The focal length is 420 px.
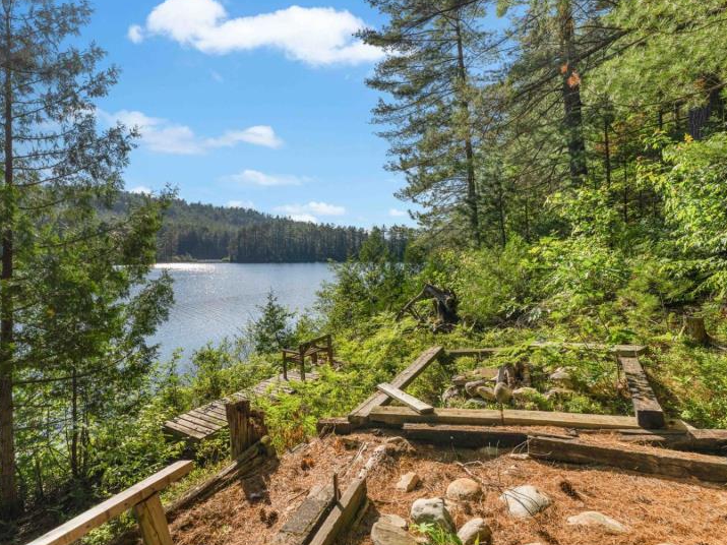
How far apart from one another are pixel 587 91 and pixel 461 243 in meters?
7.50

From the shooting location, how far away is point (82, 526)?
1670 millimetres

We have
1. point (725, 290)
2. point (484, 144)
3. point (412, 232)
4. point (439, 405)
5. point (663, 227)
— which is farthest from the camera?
point (412, 232)

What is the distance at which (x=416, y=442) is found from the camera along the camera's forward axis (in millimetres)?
4348

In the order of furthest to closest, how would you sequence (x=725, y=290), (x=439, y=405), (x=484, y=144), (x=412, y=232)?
(x=412, y=232), (x=484, y=144), (x=725, y=290), (x=439, y=405)

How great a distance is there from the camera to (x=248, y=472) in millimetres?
4244

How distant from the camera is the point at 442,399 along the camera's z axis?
18.7 feet

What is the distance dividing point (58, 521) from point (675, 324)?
1058 centimetres

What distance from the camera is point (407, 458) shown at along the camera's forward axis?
13.3 ft

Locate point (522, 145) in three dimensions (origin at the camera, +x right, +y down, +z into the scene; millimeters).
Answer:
(4047, -3344, 11738)

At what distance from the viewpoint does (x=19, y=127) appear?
6789 mm

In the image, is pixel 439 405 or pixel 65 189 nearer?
pixel 439 405

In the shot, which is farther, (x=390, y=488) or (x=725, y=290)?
(x=725, y=290)

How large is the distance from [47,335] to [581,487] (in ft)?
25.8

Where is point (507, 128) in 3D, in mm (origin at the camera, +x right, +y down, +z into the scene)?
(3424, -3538, 10874)

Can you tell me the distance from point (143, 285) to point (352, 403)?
504 centimetres

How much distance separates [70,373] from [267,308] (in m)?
9.59

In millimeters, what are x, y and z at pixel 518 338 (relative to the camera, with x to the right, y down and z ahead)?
(2613, 1144, 7813)

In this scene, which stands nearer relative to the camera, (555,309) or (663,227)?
(555,309)

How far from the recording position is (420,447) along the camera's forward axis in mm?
4262

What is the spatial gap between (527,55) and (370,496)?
10.7m

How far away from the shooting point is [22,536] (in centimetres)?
609

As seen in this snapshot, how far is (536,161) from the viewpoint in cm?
1177
